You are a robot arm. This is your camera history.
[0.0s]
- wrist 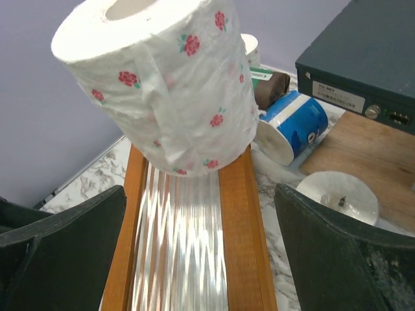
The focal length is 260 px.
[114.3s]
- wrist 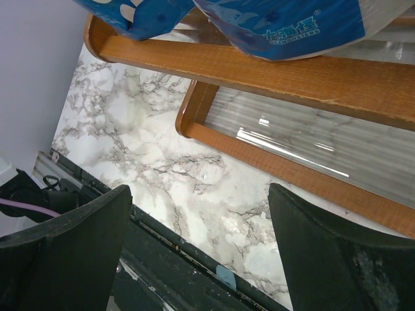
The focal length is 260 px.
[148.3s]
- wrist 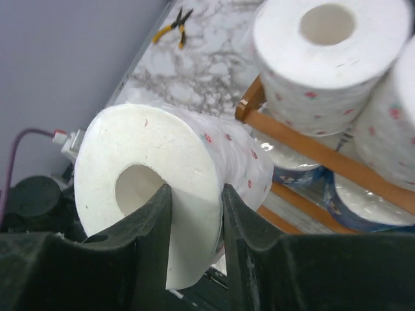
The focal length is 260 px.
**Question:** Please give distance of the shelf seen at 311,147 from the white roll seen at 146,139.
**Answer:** 20.3 centimeters.

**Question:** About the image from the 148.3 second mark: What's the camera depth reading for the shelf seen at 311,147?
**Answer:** 28.2 centimeters.

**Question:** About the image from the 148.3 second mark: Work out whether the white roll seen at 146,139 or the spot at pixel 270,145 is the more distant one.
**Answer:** The spot at pixel 270,145.

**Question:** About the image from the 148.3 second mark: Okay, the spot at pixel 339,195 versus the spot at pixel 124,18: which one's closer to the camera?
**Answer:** The spot at pixel 339,195.

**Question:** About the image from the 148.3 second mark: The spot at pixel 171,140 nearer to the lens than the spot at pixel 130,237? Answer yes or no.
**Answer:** No.

